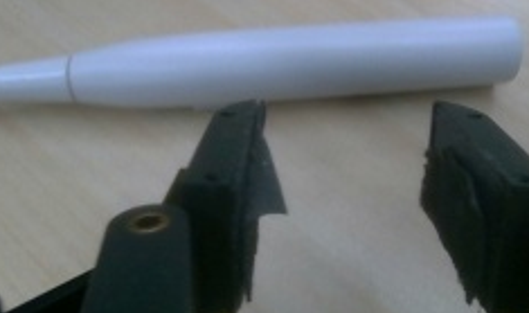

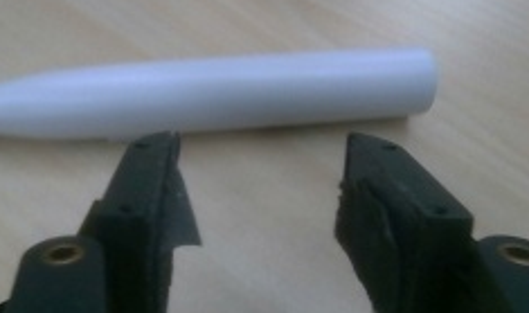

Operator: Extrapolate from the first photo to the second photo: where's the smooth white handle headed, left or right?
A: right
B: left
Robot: B
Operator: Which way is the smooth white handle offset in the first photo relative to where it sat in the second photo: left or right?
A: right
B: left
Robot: A
